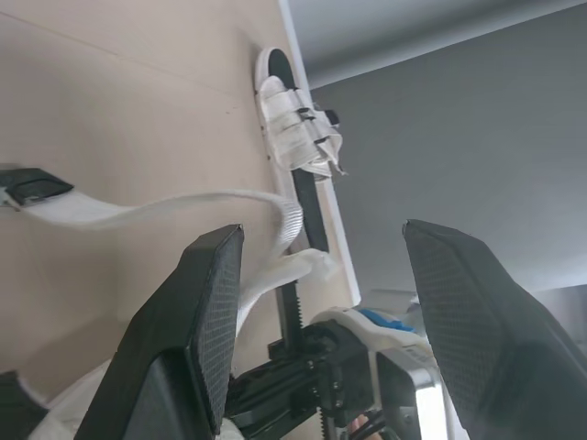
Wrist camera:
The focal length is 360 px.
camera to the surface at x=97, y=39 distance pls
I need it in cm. Depth: 20.5 centimetres.
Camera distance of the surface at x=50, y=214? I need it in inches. 5.4 inches, roughly.
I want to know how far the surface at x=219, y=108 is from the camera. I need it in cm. About 33.2 centimetres from the camera.
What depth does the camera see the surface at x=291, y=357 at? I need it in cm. 21.0 centimetres or so.
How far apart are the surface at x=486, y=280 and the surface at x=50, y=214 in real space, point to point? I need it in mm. Around 149 millimetres, point to point.
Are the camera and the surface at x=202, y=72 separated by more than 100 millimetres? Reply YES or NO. YES
